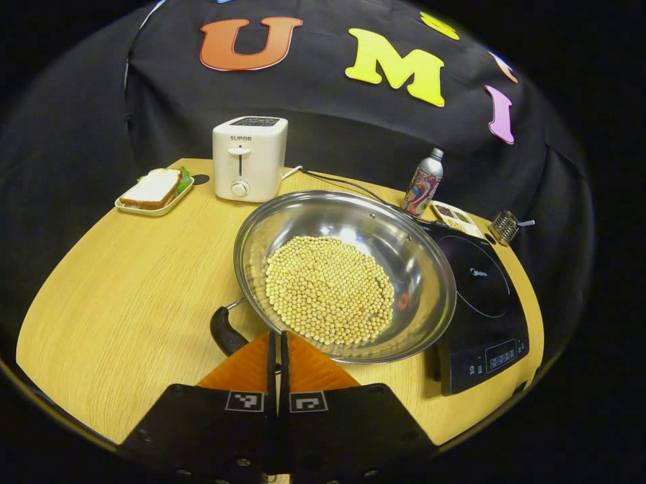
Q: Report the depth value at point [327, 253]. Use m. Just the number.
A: 0.293
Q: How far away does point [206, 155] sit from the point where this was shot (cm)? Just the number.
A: 59.5
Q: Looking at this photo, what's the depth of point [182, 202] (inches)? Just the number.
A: 13.5
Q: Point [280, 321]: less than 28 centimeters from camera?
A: Yes
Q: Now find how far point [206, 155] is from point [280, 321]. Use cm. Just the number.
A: 67.4
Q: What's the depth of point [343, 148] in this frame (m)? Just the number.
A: 0.623
